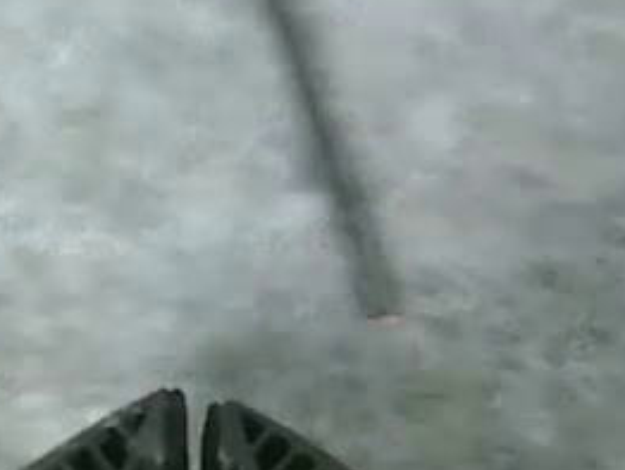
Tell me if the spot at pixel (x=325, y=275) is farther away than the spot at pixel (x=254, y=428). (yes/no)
Yes
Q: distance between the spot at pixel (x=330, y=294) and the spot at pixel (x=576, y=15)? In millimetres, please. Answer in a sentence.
The estimated distance from the spot at pixel (x=576, y=15) to the spot at pixel (x=330, y=294) is 55 millimeters.
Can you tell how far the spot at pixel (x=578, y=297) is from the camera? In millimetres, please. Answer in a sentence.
The spot at pixel (x=578, y=297) has a depth from the camera of 151 millimeters.
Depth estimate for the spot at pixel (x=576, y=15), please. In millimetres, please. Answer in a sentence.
In this image, the depth of the spot at pixel (x=576, y=15) is roughly 158 millimeters.
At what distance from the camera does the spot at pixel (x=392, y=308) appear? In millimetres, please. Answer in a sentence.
The camera depth at the spot at pixel (x=392, y=308) is 147 millimeters.
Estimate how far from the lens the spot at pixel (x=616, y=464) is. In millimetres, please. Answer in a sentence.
The depth of the spot at pixel (x=616, y=464) is 148 millimeters.
